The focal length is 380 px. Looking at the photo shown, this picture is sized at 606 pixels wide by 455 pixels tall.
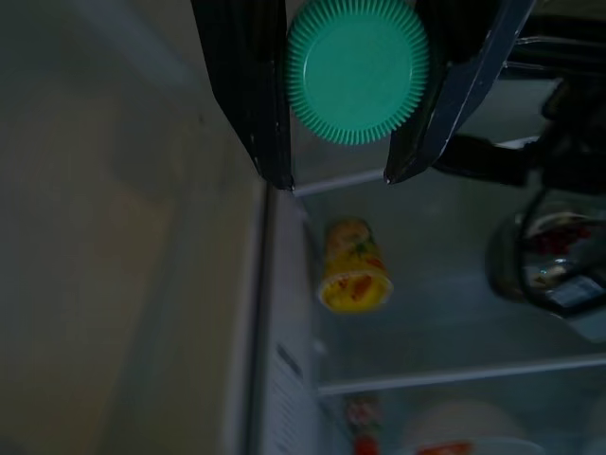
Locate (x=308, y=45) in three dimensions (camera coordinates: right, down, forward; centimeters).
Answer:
(0.1, -3.2, 6.9)

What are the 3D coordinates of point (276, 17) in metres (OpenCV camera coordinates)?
(-0.005, -0.035, 0.066)

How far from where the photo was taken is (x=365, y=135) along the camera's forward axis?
0.263 ft

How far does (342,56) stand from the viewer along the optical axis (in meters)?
0.070

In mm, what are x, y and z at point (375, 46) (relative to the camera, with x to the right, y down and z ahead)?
(13, -32, 69)

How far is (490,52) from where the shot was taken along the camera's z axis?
6.6 centimetres

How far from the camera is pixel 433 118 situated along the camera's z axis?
77 millimetres

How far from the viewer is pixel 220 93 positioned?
7.5 centimetres

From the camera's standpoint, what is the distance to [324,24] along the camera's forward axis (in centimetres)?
6.7

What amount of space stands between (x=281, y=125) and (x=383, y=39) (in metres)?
0.025

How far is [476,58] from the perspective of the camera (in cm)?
6.6

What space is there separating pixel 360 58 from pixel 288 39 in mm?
14

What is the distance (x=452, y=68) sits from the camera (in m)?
0.068

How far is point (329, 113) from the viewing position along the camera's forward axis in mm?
76

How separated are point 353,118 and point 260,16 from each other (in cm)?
2.6
